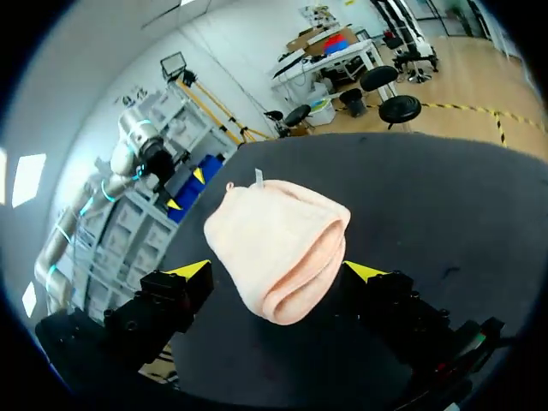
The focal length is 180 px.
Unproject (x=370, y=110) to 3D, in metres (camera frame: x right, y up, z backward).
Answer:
(0.944, 0.967, -1.496)

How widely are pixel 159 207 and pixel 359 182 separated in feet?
6.873

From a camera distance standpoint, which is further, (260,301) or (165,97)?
(165,97)

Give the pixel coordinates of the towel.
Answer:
(278, 244)

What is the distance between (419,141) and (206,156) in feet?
7.286

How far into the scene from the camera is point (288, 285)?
0.197 metres

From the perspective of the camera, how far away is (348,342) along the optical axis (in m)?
0.133

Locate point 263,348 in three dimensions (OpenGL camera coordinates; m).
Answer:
(-0.021, -0.199, -0.189)

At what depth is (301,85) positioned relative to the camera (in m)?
2.173

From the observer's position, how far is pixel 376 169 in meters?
0.246

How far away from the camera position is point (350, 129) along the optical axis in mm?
1547

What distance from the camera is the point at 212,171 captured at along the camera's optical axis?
202.9cm

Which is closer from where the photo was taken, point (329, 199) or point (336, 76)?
point (329, 199)

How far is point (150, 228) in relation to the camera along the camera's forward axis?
5.602ft

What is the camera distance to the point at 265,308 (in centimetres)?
18.6

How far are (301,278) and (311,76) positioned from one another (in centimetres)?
282.0

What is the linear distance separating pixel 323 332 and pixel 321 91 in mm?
2773

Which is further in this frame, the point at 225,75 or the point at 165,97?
the point at 225,75
